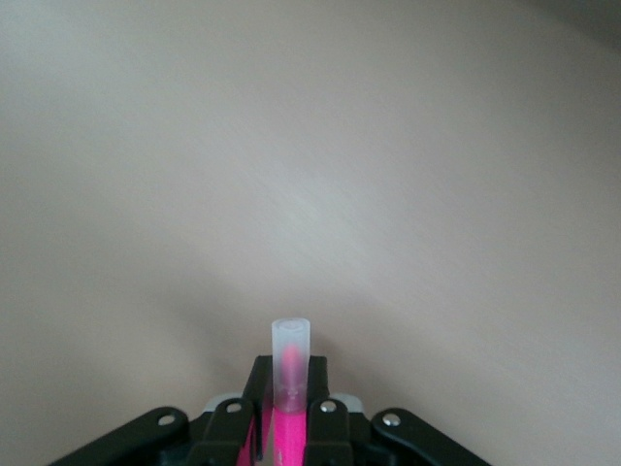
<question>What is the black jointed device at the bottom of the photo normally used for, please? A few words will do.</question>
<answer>Gripping and holding objects</answer>
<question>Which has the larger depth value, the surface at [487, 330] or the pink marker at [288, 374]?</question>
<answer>the surface at [487, 330]</answer>
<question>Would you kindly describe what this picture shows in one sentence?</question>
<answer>A black gripper holds a pink marker with a translucent cap in front of a plain, pale grey surface.</answer>
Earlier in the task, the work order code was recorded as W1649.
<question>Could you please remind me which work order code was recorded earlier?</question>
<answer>The work order code recorded earlier was W1649.</answer>
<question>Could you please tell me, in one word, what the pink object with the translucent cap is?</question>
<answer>Marker</answer>
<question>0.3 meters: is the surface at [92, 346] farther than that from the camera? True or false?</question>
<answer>false</answer>
